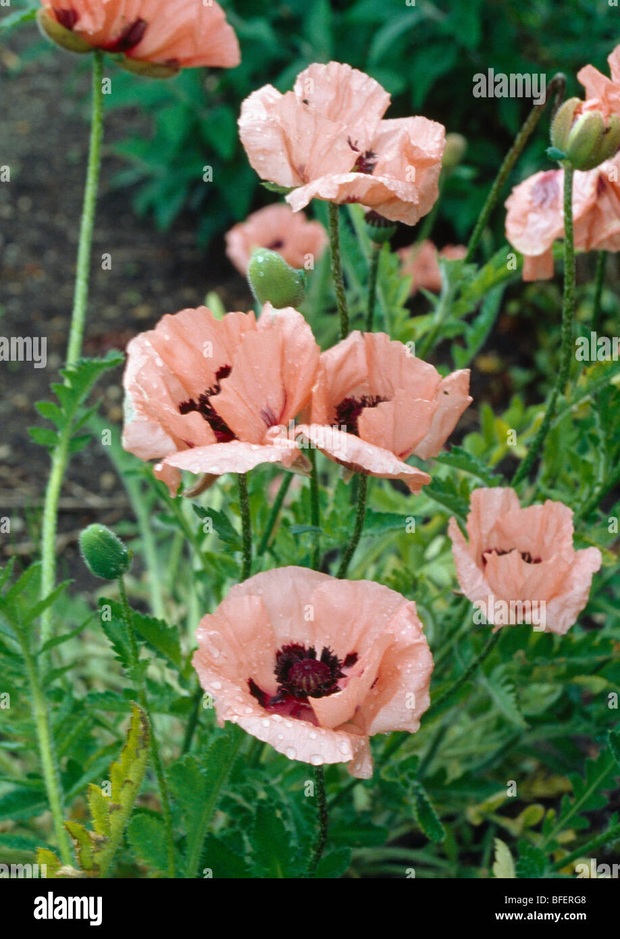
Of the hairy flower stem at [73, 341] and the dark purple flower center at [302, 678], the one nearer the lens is the dark purple flower center.
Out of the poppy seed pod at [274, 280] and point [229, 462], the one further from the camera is the poppy seed pod at [274, 280].
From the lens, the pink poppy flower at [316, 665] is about 696 millimeters away.
